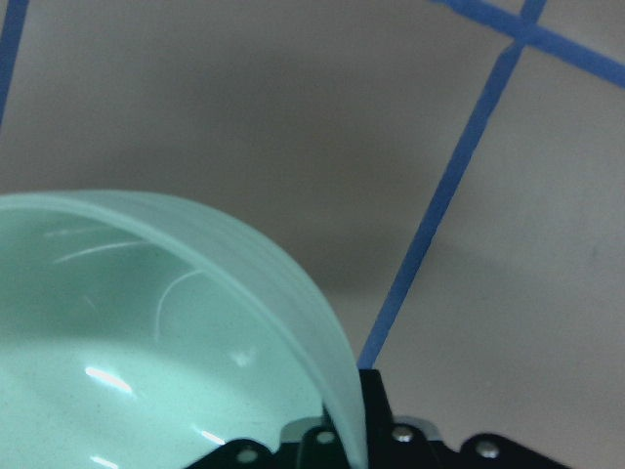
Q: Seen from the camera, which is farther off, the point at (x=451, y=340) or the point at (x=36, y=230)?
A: the point at (x=451, y=340)
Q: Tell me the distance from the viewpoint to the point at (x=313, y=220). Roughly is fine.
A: 26 cm
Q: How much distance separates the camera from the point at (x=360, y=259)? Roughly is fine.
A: 26 cm
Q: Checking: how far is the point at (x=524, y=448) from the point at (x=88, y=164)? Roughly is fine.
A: 25 cm
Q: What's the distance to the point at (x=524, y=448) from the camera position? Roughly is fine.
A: 11 cm
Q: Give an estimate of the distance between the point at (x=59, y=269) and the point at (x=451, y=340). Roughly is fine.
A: 21 cm
